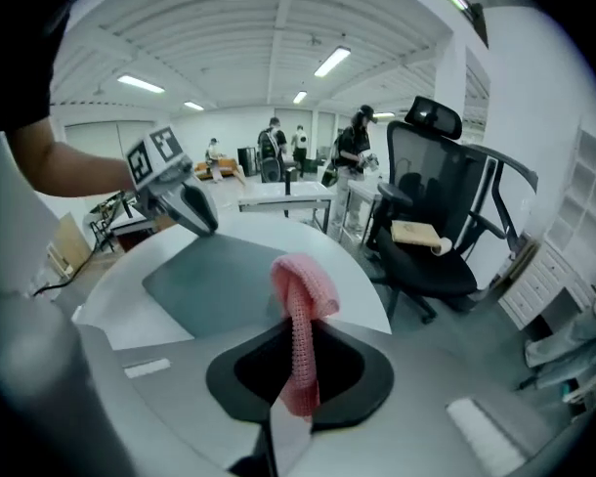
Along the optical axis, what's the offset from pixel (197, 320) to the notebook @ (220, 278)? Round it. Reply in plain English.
The distance from the camera to the notebook @ (220, 278) exceeds that to pixel (197, 320) by 5 cm.
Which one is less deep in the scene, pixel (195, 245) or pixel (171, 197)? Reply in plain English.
Between pixel (195, 245) and pixel (171, 197), the one that comes first in depth is pixel (171, 197).
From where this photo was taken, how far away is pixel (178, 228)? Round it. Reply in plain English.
From the viewpoint of this photo, pixel (178, 228) is 29 cm away.
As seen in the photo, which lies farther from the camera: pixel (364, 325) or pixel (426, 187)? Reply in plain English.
Out of pixel (364, 325) and pixel (426, 187), the one further from the camera is pixel (426, 187).
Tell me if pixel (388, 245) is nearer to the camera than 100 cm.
yes
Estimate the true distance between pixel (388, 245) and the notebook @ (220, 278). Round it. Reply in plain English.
The segment joining pixel (388, 245) and the notebook @ (220, 278) has a length of 68 cm.
